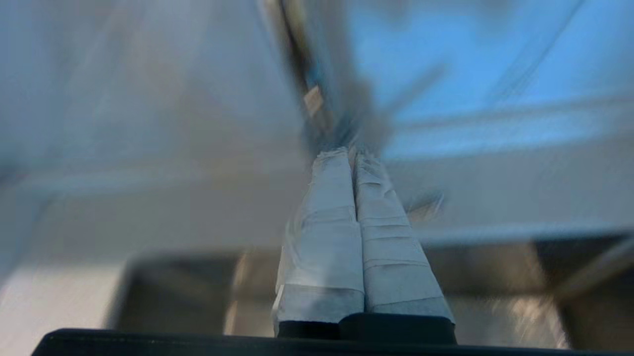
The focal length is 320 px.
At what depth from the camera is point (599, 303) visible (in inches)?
13.58

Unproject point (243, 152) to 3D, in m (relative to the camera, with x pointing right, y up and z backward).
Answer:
(-0.083, 0.030, -0.357)

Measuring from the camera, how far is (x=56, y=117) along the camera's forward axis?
332 mm

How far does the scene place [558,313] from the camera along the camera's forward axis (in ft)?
1.346

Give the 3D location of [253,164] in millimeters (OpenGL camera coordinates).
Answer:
(-74, 16, -362)

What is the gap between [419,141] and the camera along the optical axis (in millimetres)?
332

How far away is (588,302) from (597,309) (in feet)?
0.046

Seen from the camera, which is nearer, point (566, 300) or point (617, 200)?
point (617, 200)

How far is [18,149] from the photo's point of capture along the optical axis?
1.216 feet

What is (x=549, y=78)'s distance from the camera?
0.278 m

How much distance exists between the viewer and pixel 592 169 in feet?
0.949

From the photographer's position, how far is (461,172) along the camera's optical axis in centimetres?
32.3

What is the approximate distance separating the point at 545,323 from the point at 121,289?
515 mm

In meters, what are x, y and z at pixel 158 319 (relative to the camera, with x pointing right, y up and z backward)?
(-0.185, -0.163, -0.367)

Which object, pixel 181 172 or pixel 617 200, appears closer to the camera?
pixel 617 200

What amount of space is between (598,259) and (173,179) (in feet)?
1.523

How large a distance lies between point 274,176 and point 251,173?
28 millimetres

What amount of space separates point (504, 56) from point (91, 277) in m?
0.464

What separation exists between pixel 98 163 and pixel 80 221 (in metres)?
0.077

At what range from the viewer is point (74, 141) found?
0.359 metres
